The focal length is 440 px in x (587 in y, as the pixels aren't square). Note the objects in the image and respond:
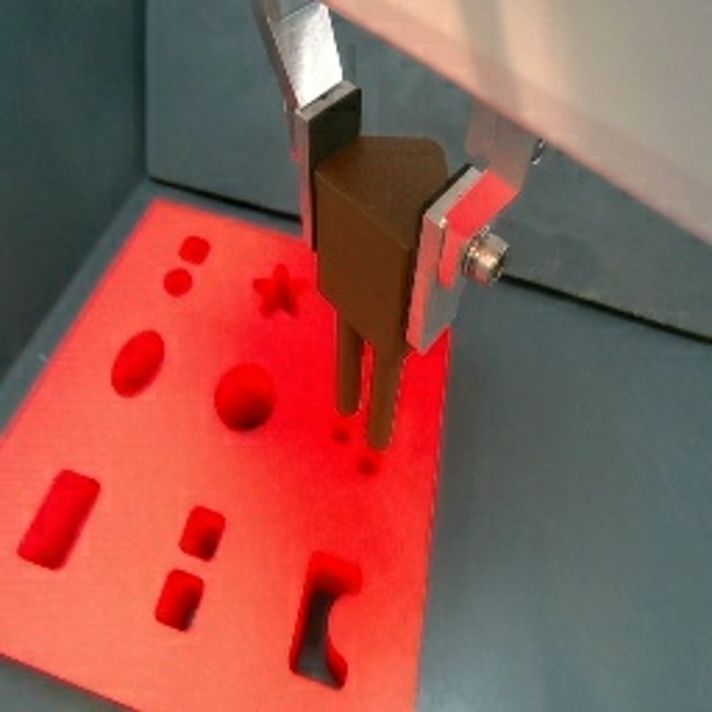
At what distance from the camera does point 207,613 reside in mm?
198

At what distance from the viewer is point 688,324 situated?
0.364 m

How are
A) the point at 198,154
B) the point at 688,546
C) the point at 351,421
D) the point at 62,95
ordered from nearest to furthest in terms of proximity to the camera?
1. the point at 351,421
2. the point at 688,546
3. the point at 62,95
4. the point at 198,154

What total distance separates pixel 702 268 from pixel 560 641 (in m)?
0.263

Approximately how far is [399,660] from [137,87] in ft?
1.375

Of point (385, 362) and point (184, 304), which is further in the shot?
point (184, 304)

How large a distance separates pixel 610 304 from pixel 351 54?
0.274 metres

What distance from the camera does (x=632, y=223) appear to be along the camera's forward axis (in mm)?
352

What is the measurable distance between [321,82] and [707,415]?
1.191 ft

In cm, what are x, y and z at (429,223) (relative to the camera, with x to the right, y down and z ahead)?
(2.0, -2.5, 10.8)

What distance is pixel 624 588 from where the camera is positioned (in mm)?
266

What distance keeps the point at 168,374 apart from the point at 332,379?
0.097m

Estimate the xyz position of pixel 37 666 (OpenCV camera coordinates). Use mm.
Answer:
(-132, 98, 184)

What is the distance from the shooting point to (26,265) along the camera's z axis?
0.313 metres

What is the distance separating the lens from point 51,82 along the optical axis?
0.323 metres

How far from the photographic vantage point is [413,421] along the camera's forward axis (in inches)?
9.97

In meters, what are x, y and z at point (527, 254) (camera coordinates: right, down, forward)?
(0.155, -0.068, 0.374)

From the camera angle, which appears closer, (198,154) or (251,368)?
(251,368)

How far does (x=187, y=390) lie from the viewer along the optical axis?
0.828 feet

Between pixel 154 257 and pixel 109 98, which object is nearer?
pixel 154 257

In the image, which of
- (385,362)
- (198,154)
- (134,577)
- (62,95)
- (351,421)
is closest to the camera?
(385,362)

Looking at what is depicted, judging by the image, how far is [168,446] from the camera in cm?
23.5

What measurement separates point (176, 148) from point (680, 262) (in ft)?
1.451
